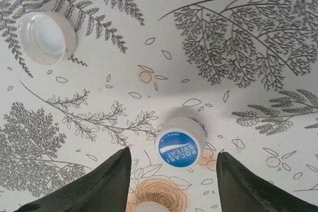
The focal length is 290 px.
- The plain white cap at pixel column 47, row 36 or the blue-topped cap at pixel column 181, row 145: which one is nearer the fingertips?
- the blue-topped cap
